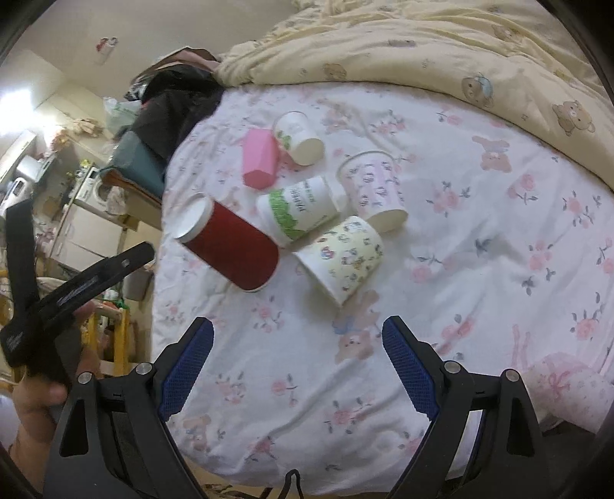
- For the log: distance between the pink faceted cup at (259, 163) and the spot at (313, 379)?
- 310 millimetres.
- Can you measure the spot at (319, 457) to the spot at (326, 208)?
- 269 millimetres.
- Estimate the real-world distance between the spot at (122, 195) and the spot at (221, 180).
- 605 millimetres.
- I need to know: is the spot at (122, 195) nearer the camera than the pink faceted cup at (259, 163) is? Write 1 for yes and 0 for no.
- 0
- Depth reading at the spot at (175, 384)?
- 70 millimetres.
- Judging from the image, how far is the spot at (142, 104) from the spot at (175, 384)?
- 1340 millimetres.
